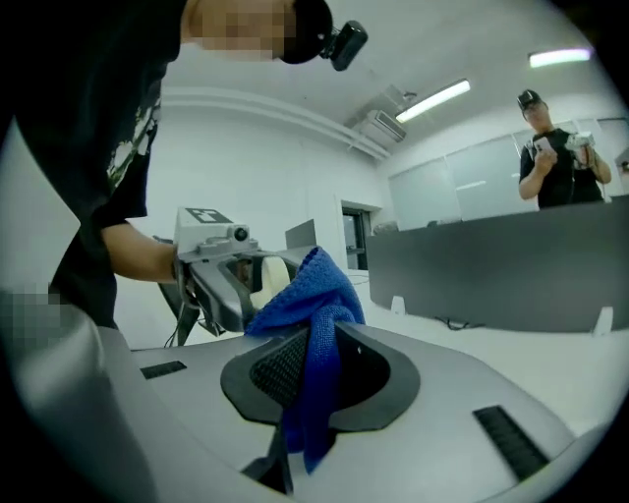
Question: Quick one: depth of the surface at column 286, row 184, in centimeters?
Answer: Depth: 183.5 centimeters.

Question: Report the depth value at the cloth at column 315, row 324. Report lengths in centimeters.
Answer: The depth is 8.8 centimeters.

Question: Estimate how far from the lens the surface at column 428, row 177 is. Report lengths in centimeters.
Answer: 205.0 centimeters, roughly.

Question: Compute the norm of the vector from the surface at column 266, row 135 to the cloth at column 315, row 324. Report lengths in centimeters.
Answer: Somewhere around 244.3 centimeters.

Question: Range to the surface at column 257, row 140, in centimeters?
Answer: Somewhere near 162.3 centimeters.

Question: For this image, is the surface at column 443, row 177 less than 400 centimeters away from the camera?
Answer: Yes.

